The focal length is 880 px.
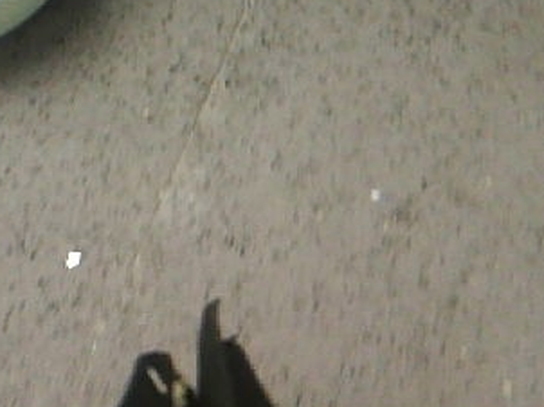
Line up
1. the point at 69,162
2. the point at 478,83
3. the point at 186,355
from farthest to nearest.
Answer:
the point at 478,83 > the point at 69,162 > the point at 186,355

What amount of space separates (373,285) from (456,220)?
3.9 cm

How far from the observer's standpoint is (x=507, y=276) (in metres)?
0.313

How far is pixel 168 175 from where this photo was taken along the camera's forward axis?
1.043 ft

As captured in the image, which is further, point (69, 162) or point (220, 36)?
point (220, 36)

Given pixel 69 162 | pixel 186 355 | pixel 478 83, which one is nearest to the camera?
pixel 186 355

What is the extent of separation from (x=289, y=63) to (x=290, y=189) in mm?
53

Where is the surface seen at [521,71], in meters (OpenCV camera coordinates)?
(0.094, -0.051, 0.346)

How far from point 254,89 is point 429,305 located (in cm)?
10.2

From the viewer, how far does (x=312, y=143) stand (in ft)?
1.074

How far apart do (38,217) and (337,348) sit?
114 millimetres

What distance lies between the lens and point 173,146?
323 mm

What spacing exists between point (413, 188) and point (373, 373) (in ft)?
0.228

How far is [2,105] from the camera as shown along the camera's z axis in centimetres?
32.4

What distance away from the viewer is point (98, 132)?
0.323 meters

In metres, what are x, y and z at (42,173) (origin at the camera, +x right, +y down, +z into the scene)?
(-0.084, -0.011, 0.315)

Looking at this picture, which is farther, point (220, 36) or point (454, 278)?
point (220, 36)

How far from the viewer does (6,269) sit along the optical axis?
0.984 ft

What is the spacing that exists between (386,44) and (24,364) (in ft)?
0.594

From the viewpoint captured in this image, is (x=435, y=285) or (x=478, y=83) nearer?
(x=435, y=285)

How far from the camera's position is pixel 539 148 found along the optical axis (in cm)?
33.3

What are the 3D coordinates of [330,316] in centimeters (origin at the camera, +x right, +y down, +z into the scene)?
(1.9, 3.8, 30.2)

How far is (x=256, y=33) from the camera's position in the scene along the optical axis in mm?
345
